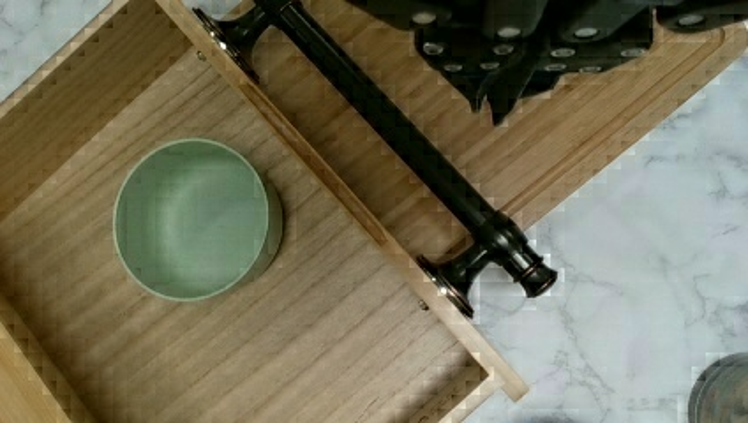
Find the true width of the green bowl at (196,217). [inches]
4.5
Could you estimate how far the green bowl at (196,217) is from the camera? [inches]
16.8
